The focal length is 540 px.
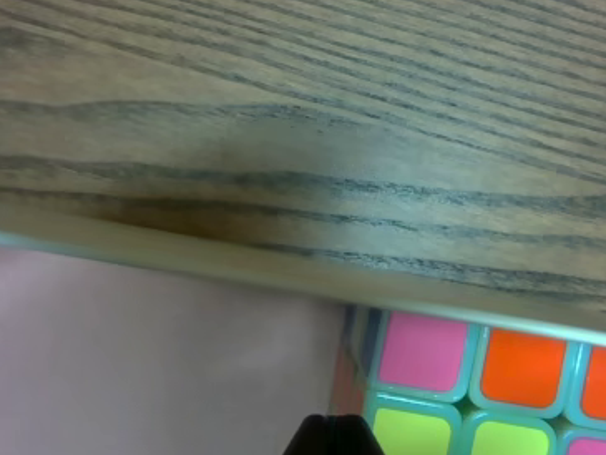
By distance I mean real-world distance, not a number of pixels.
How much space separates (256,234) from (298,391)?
4.6 cm

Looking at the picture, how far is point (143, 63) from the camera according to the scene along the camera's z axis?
0.15 meters

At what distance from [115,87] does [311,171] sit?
59 mm

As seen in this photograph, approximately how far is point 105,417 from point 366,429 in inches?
3.78

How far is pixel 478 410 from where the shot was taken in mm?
97

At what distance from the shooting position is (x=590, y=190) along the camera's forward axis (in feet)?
0.51

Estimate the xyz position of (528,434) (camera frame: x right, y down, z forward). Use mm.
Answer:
(42, 38, 96)

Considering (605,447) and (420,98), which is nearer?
(605,447)

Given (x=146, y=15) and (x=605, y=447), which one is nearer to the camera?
(x=605, y=447)

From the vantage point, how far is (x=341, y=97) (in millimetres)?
155

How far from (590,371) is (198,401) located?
102 millimetres

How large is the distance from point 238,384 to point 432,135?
90mm

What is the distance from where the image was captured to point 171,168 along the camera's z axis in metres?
0.15

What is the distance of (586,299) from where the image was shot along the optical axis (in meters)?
0.15

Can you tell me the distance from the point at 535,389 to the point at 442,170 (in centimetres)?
7.5

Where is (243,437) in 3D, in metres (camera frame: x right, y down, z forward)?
(-0.017, 0.059, 0.151)

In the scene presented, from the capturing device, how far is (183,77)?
154mm

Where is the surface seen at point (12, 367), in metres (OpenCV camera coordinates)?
(-0.080, 0.039, 0.150)

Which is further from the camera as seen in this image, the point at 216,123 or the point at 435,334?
the point at 216,123

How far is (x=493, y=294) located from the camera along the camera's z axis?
15.5cm

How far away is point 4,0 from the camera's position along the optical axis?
154 millimetres
